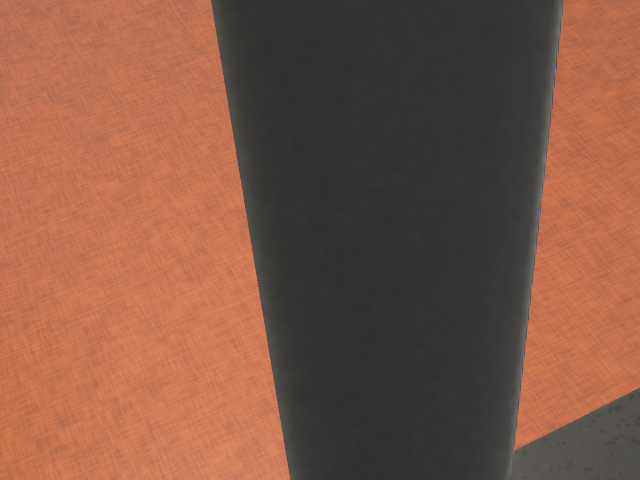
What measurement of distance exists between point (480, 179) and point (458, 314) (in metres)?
0.043

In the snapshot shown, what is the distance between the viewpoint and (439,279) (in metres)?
0.230

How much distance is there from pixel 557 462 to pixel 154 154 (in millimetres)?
1360

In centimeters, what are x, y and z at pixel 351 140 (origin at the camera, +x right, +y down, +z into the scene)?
(0.7, -2.2, 20.2)

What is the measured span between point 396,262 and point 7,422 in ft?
4.703

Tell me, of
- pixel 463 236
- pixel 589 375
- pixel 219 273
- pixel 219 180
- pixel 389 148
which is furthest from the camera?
pixel 219 180

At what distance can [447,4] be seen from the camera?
0.593 ft

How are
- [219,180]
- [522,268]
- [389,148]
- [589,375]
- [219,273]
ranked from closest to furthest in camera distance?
[389,148] → [522,268] → [589,375] → [219,273] → [219,180]

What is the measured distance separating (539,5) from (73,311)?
1.554m

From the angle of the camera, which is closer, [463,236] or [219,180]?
[463,236]

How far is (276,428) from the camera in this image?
1515 millimetres

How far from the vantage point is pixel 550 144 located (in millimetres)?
1916

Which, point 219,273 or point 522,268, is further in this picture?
point 219,273

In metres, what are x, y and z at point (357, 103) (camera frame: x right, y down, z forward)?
(0.008, -0.029, 0.195)

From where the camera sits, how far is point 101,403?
1545 mm

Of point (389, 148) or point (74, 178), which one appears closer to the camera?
point (389, 148)

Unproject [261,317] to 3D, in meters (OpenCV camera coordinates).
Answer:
(-0.104, 0.137, 1.651)

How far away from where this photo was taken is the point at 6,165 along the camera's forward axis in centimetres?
188.5

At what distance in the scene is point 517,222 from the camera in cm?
23.4

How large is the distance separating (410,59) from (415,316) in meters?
0.075

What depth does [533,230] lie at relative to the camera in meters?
0.251

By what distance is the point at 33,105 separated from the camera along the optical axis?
6.548ft
